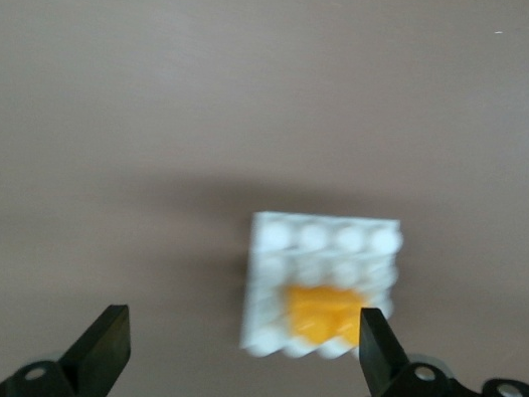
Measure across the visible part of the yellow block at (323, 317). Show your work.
Actual size ≈ 4.7 cm
Edges: (322, 342), (325, 285)
Size in pixels = √((325 − 322)² + (342 − 285)²) = 57 px
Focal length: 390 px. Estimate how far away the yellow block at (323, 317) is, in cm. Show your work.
Depth = focal length × actual size ÷ size in pixels = 390 × 4.7 ÷ 57 = 32.2 cm
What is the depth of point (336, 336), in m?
0.333
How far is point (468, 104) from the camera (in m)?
0.354
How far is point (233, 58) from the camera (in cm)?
32.8
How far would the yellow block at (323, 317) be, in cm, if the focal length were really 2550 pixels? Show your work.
Depth = focal length × actual size ÷ size in pixels = 2550 × 4.7 ÷ 57 = 210.3 cm
